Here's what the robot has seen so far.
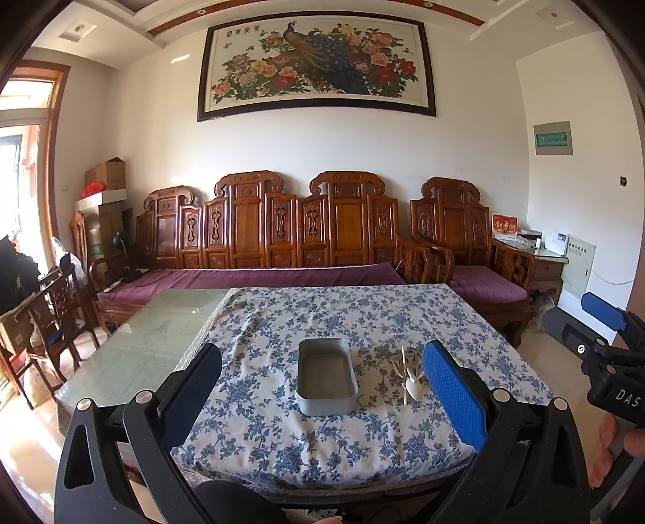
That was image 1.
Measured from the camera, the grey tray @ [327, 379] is 55 centimetres away.
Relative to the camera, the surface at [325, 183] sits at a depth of 164 centimetres.
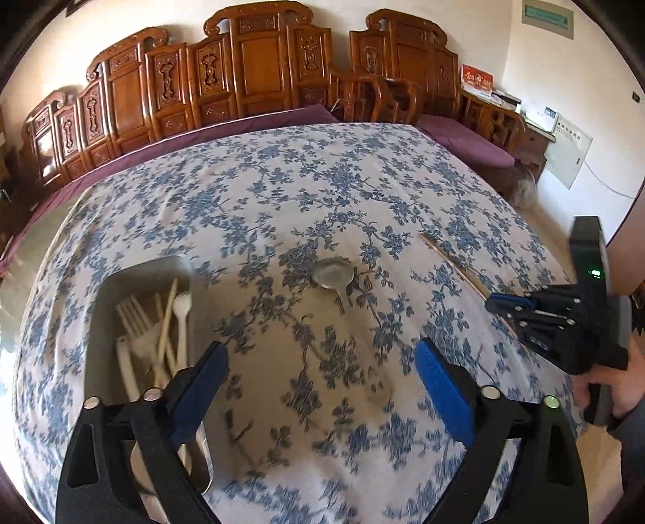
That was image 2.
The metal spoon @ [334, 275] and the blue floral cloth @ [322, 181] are 19 centimetres apart.
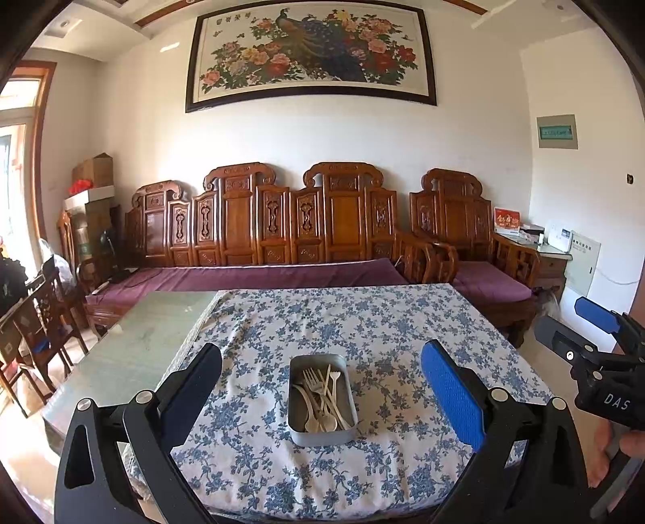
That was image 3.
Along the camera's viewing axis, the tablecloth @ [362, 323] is 76 centimetres out.
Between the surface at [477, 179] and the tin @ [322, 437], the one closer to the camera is the tin @ [322, 437].
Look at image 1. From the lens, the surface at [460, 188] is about 161 centimetres away.
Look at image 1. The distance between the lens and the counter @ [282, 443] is 38 centimetres.
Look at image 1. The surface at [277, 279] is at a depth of 147 centimetres.
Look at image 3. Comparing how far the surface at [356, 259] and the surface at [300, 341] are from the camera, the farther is the surface at [356, 259].
